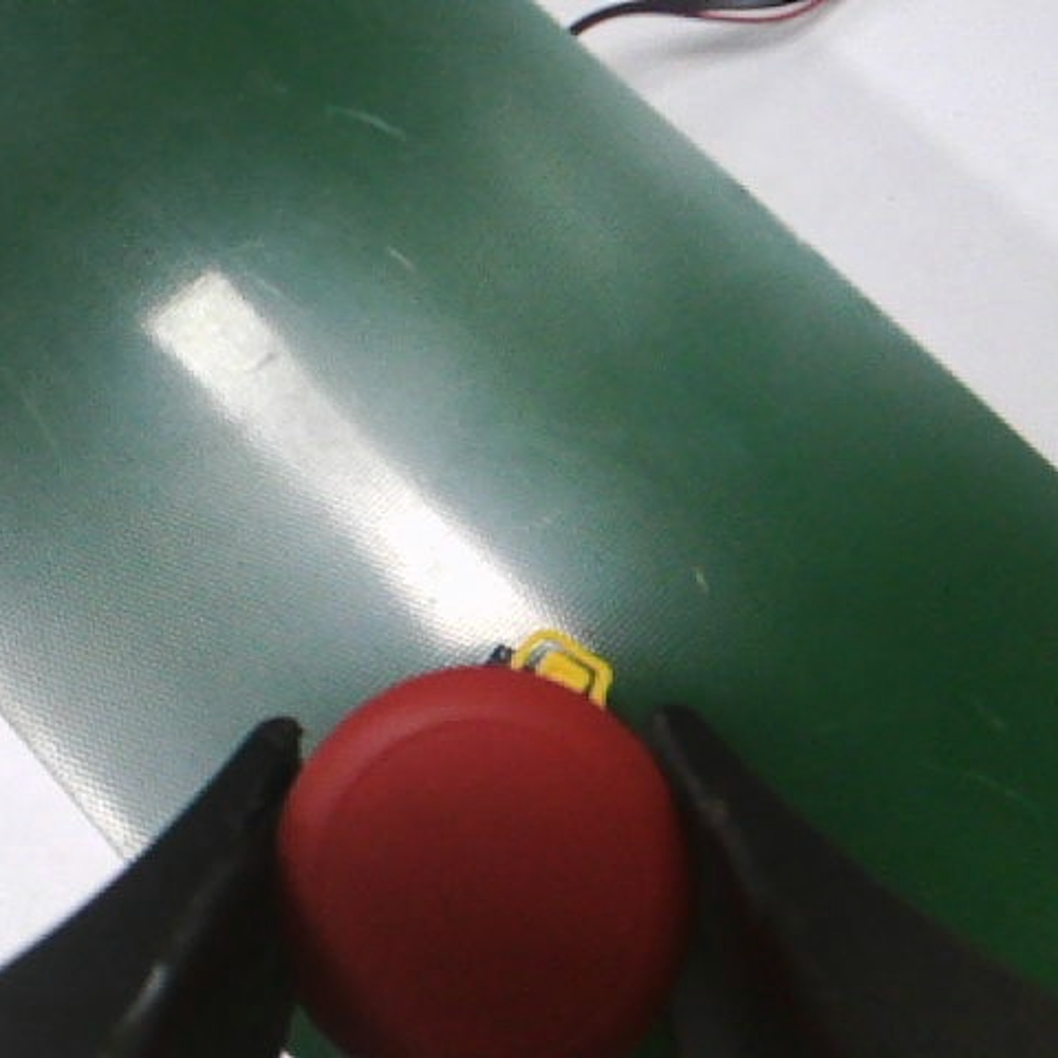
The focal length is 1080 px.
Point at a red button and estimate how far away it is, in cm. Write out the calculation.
Location: (483, 854)
Opposite edges: (281, 861), (686, 861)
Apparent size = 686 − 281 = 405 px
Actual size ≈ 3.2 cm
Depth = focal length × actual size / apparent size = 1080 × 3.2 / 405 = 8.5 cm
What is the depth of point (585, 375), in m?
0.180
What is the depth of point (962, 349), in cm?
25.2
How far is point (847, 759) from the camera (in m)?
0.167
